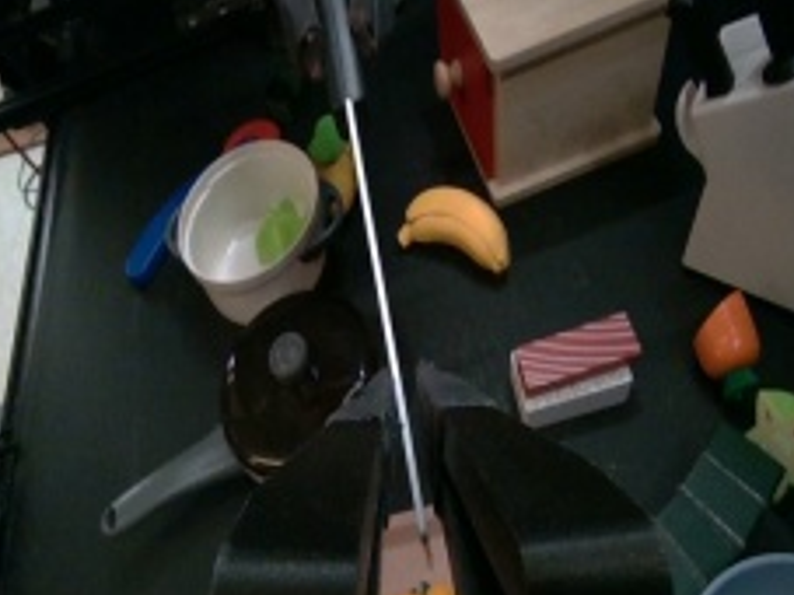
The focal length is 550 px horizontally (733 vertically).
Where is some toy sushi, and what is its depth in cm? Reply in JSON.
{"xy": [571, 355], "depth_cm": 34.3}
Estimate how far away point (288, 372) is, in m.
0.346
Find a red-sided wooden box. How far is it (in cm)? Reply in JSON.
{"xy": [564, 40], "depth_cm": 36.5}
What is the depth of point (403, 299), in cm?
42.4
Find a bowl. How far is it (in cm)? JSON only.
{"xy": [264, 225], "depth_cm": 44.8}
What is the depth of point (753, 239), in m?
0.341
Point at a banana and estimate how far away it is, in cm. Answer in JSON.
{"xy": [459, 222], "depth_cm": 41.4}
